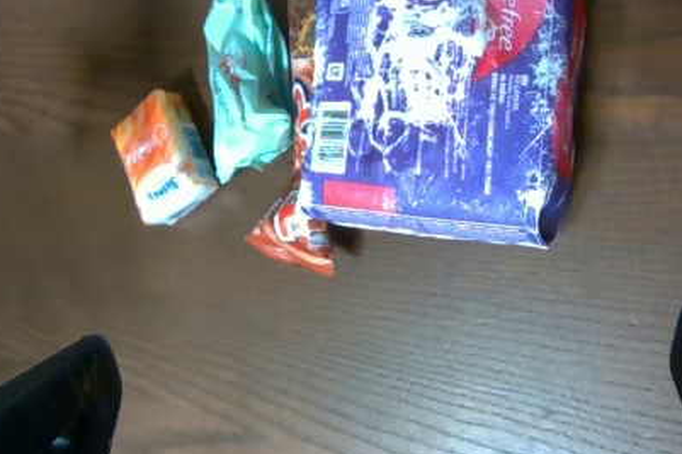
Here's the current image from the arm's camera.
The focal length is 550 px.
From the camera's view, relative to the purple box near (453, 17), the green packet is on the left.
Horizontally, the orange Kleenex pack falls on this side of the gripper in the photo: left
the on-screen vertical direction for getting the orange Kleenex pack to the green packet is up
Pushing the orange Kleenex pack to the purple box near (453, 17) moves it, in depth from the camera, closer
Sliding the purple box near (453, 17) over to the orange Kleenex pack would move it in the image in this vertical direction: down.
